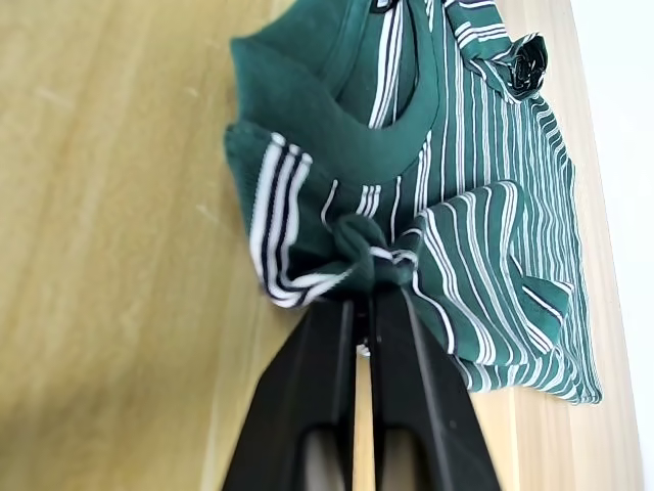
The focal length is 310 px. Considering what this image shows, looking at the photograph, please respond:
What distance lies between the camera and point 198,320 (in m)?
0.086

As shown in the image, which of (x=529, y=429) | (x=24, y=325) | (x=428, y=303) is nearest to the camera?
(x=24, y=325)

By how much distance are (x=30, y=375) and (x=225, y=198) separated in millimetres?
60

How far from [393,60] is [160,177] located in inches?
4.56

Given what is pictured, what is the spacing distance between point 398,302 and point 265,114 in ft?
0.217

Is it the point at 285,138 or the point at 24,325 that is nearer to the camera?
the point at 24,325

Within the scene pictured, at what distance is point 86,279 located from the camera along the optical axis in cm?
7.0

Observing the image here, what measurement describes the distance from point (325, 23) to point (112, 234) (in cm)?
10.3

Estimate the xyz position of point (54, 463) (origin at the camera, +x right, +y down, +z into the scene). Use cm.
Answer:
(-5.6, 4.1, 6.2)

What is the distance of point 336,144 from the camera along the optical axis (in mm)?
108

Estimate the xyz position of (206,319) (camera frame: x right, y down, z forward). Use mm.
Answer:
(-34, 17, 87)

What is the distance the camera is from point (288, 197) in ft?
0.296

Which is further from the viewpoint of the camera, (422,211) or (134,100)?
(422,211)

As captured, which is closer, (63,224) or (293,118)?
(63,224)

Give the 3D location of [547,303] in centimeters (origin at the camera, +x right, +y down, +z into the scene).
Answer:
(15.6, 3.0, 22.1)

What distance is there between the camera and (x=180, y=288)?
0.275 ft

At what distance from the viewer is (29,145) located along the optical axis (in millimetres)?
66

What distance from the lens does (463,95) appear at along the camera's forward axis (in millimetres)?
196

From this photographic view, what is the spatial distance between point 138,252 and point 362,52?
0.114 m

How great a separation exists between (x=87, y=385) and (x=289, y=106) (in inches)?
3.50

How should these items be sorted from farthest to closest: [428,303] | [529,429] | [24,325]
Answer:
[529,429] > [428,303] > [24,325]

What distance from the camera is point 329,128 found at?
10.6cm

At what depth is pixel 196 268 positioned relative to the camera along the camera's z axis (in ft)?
0.285
